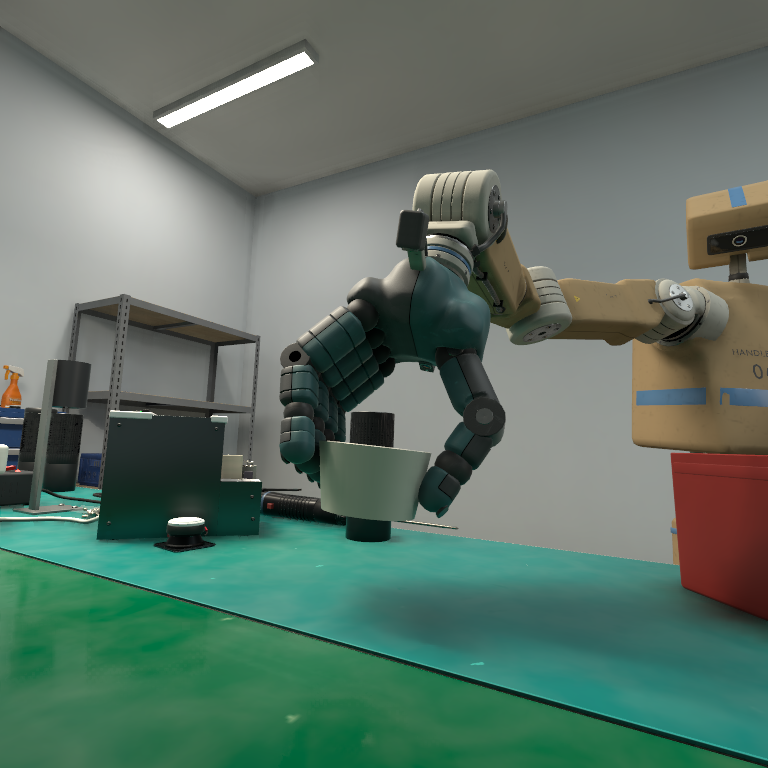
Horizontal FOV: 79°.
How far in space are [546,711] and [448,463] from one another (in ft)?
0.517

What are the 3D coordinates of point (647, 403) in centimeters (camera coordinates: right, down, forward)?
(57.7, 4.3, 102.3)

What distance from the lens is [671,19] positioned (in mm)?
2195

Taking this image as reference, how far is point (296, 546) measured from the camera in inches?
21.73

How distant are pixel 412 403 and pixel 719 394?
2.156 m

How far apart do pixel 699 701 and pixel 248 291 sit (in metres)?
3.915

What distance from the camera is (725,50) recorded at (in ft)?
7.718

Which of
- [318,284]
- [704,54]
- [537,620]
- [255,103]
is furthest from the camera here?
[318,284]

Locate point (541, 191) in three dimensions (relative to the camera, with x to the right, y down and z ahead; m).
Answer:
(0.932, -1.139, 2.766)

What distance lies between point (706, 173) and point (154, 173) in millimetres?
3259

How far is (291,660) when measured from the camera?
0.268 m

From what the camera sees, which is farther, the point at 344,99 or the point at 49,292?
the point at 344,99

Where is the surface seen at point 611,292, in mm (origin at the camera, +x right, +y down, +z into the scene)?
(400, -161, 821)

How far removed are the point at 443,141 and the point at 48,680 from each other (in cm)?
344.1

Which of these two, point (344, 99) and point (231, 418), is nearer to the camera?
point (344, 99)

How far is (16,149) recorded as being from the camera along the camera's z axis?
7.897 feet

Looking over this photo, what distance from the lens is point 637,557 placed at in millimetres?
2297

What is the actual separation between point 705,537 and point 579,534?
224.9 centimetres

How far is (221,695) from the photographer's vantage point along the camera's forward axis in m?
0.229

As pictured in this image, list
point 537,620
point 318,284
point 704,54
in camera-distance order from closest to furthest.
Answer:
1. point 537,620
2. point 704,54
3. point 318,284

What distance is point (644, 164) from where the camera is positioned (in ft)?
8.253

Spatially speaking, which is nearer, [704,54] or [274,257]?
[704,54]

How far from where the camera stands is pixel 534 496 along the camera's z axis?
100.88 inches
